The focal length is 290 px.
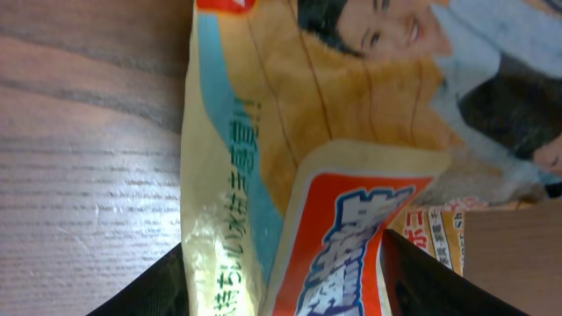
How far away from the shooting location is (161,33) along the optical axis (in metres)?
0.090

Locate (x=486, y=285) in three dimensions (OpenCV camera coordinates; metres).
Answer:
(0.127, 0.079, 0.173)

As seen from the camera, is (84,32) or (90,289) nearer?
(84,32)

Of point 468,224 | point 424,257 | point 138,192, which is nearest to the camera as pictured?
point 424,257

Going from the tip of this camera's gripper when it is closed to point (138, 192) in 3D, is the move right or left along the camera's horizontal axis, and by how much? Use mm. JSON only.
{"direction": "left", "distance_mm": 53}

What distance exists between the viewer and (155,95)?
3.79 inches

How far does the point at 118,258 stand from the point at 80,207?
2.7 cm

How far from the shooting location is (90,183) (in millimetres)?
103

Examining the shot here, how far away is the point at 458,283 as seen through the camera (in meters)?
0.063

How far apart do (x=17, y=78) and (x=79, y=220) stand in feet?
0.173

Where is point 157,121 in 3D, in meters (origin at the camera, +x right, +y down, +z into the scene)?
(-0.042, -0.012, 0.100)

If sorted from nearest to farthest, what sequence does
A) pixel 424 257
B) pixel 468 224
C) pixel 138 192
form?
pixel 424 257 → pixel 138 192 → pixel 468 224

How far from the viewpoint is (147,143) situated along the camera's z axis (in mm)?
101

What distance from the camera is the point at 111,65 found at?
0.090m

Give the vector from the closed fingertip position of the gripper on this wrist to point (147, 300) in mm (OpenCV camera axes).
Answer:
(-30, -2, -30)

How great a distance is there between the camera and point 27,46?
8.4 centimetres

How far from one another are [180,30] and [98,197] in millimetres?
67

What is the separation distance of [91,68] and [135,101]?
0.051 ft

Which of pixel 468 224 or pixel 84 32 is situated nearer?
pixel 84 32

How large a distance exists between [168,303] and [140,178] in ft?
0.163

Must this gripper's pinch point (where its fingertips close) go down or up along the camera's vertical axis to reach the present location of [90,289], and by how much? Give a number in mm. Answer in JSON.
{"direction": "down", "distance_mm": 21}

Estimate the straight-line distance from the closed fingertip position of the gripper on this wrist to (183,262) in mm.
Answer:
30

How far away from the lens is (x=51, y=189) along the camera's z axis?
10.1 centimetres

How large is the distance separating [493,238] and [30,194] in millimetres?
218

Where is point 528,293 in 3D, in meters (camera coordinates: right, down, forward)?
(0.163, 0.090, 0.185)

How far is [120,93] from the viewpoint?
9.4 centimetres

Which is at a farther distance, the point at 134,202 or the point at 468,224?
the point at 468,224
